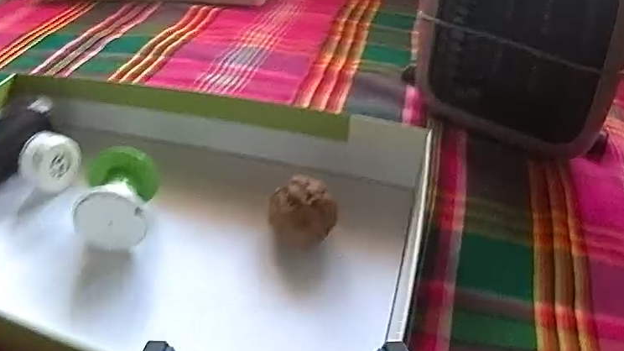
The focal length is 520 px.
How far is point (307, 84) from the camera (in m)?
0.33
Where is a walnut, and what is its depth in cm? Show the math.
Location: (304, 212)
Endpoints: (273, 229), (331, 194)
Size in the image = √((331 − 273)² + (229 − 194)²) = 68 px
Actual size ≈ 2.7 cm
Distance from the camera = focal length × actual size / size in the image = 520 × 2.7 / 68 = 20.6 cm
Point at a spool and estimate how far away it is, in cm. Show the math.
Location: (122, 175)
Endpoints: (103, 249), (127, 147)
Size in the image = √((127 − 103)² + (249 − 147)²) = 105 px
Actual size ≈ 4.5 cm
Distance from the camera = focal length × actual size / size in the image = 520 × 4.5 / 105 = 22.3 cm
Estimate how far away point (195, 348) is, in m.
0.18
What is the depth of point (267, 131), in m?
0.25
